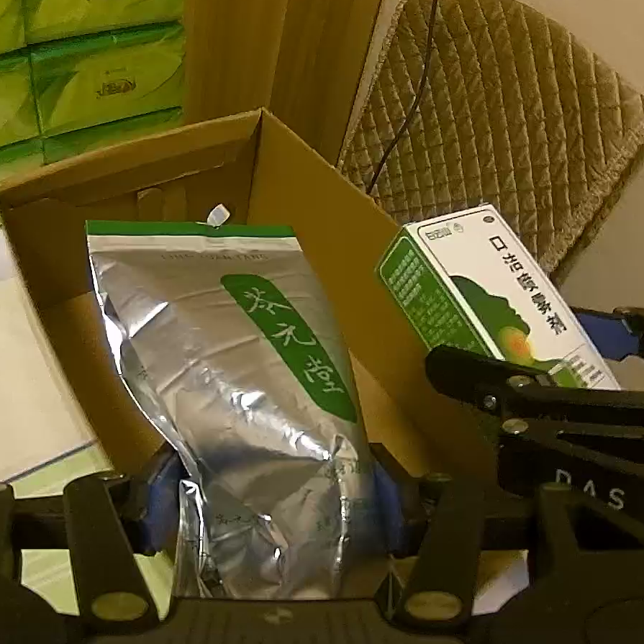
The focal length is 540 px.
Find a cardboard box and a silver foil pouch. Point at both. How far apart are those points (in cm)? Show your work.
Cardboard box: at (247, 163), depth ≈ 42.5 cm
Silver foil pouch: at (227, 348), depth ≈ 13.6 cm
Difference across the image ≈ 13.7 cm
Depth difference = 42.5 - 13.6 = 28.9 cm
Total distance = sqrt(difference across the image^2 + depth difference^2) = sqrt(13.7^2 + 28.9^2) = 32.0 cm
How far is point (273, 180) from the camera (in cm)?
42.1
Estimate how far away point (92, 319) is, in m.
0.407
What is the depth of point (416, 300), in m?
0.203
